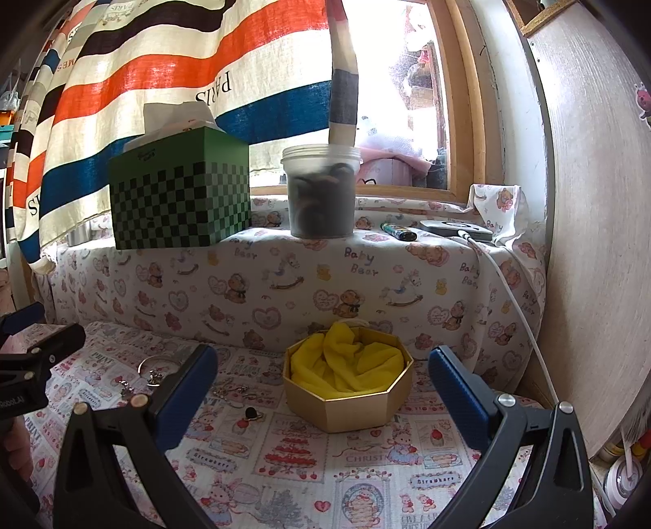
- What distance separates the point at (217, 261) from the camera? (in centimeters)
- 27 centimeters
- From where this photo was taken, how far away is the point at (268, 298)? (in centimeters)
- 28 centimeters
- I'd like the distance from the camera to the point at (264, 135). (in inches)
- 12 inches
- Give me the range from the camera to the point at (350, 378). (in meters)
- 0.23 meters
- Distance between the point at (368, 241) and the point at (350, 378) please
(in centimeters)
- 14 centimeters
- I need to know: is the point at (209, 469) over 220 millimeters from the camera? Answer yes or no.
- no
